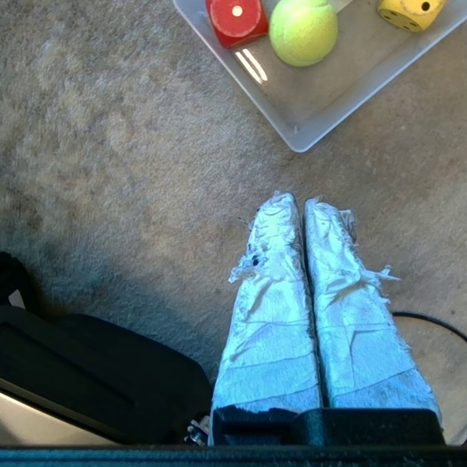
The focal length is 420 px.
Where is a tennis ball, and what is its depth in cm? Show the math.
Location: (292, 31)
Edges: (269, 33), (337, 33)
Size in pixels = 337 - 269 = 68 px
Physical size ~ 6.2 cm
Distance = focal length * physical size / size in pixels = 420 * 6.2 / 68 = 38.3 cm
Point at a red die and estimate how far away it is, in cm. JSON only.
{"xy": [246, 30], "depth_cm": 38.1}
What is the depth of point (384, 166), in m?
0.475
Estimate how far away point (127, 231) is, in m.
0.500
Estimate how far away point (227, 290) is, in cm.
52.7
